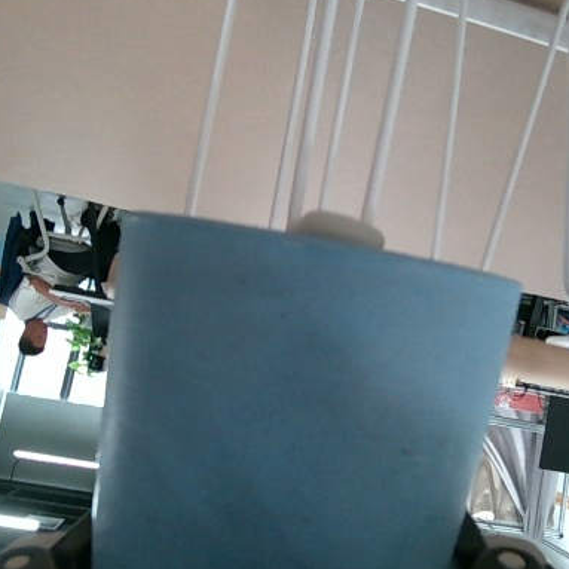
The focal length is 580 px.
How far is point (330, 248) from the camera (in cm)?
8.3
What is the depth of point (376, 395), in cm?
8.9
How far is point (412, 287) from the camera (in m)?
0.088
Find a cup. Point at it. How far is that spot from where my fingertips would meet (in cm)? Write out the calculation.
Where the fingertips would meet: at (284, 512), depth: about 16.4 cm
Cup: at (288, 437), depth: about 8.8 cm
Ahead = object depth - fingertip depth = 8.8 - 16.4 = -7.6 cm
Right of the fingertips: about 0.5 cm
Down from the fingertips: about -4.0 cm
Distance = sqrt(ahead^2 + right^2 + down^2) = sqrt((-7.6)^2 + 0.5^2 + (-4.0)^2) = 8.6 cm
